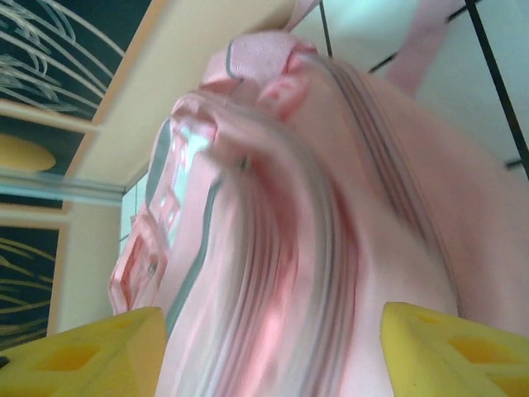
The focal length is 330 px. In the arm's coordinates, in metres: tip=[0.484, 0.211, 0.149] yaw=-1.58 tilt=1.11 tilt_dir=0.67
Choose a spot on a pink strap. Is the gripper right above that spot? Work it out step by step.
Pink strap: pixel (428, 28)
Spot straight below the gripper: (456, 311)
Offset right in the image ≈ 0.013 m, ignoring height (the point only appears left of the landing spot because of the viewpoint)
Offset up in the image ≈ 0.173 m
Image right, in the arm's axes = (cos(yaw), sin(yaw)) = (cos(-1.58), sin(-1.58)) = (-0.009, -1.000)
Image up, in the arm's axes = (-sin(yaw), cos(yaw)) = (1.000, -0.009)
Move = offset right · image right + offset up · image up = 0.013 · (-0.009, -1.000) + 0.173 · (1.000, -0.009) = (0.173, -0.015) m
Goal = tip + move = (0.484, 0.211) + (0.173, -0.015) = (0.657, 0.196) m
Length of the move = √(0.173² + (-0.015)²) = 0.174 m
Lined up (within 0.02 m)? 0.174 ≥ 0.02, so no
